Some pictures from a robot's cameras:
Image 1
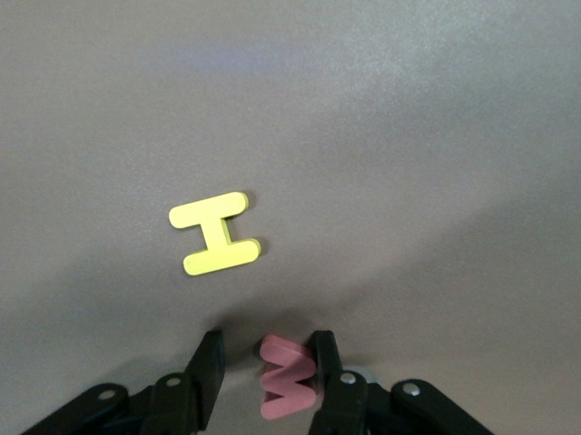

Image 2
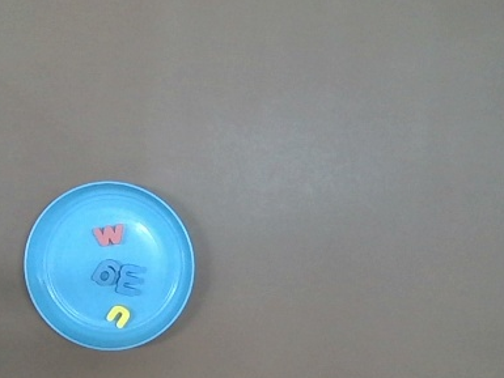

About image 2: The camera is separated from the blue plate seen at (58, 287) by 24.0 inches.
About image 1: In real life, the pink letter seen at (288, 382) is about 1.3 inches long.
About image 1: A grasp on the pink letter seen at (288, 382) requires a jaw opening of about 0.9 inches.
